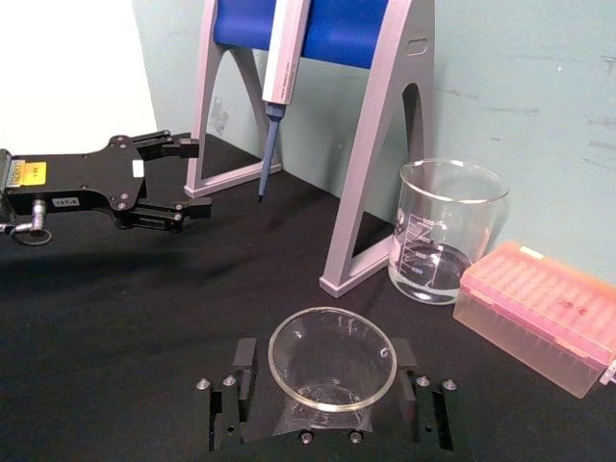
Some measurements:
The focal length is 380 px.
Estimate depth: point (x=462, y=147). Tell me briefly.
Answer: Looking through the camera, point (x=462, y=147) is about 39.1 centimeters away.
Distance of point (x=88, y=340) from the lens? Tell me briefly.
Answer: Along the camera's viewing axis, point (x=88, y=340) is 32.1 centimeters out.
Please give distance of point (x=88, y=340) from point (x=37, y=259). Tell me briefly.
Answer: Point (x=88, y=340) and point (x=37, y=259) sit about 16.0 centimeters from each other.
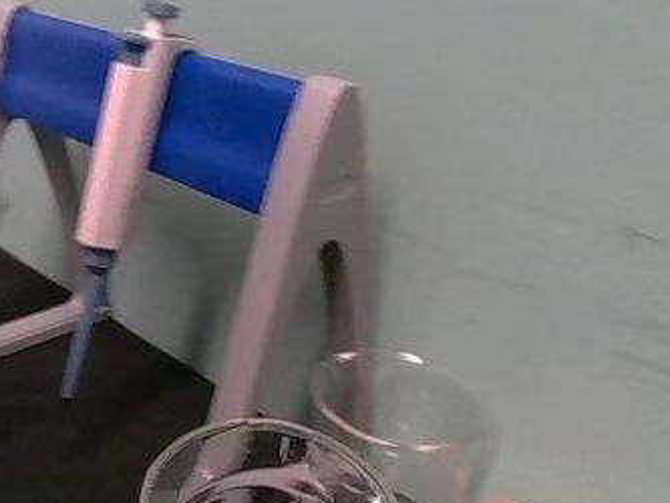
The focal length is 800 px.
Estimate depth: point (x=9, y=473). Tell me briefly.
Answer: Looking through the camera, point (x=9, y=473) is about 48.1 centimeters away.
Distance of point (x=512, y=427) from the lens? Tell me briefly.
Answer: Along the camera's viewing axis, point (x=512, y=427) is 46.6 centimeters out.
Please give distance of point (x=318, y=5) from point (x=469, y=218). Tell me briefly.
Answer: Point (x=318, y=5) and point (x=469, y=218) sit about 15.6 centimeters from each other.
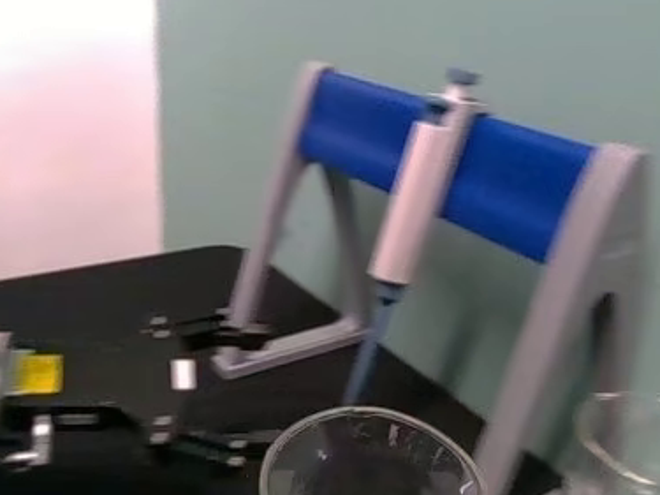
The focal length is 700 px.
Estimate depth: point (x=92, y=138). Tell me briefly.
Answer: Looking through the camera, point (x=92, y=138) is about 105.6 centimeters away.
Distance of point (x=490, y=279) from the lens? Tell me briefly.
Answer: Along the camera's viewing axis, point (x=490, y=279) is 57.2 centimeters out.
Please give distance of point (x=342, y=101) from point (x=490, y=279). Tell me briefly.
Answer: Point (x=342, y=101) and point (x=490, y=279) sit about 18.8 centimeters from each other.
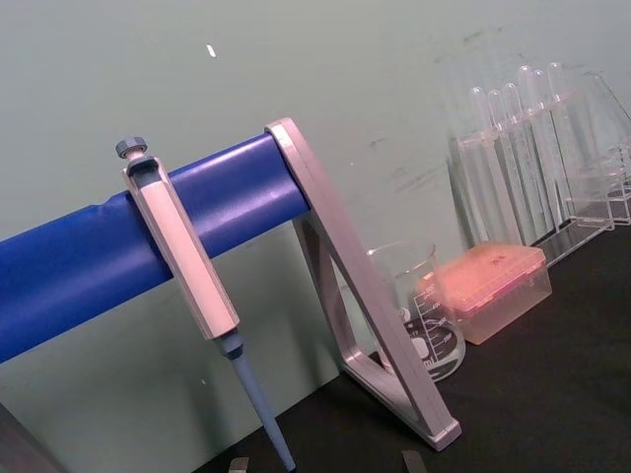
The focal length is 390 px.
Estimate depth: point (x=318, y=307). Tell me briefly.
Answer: Looking through the camera, point (x=318, y=307) is about 54.6 centimeters away.
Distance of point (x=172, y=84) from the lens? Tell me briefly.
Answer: Along the camera's viewing axis, point (x=172, y=84) is 46.1 centimeters out.
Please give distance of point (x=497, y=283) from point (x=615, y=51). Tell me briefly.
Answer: Point (x=497, y=283) and point (x=615, y=51) sit about 59.0 centimeters from each other.
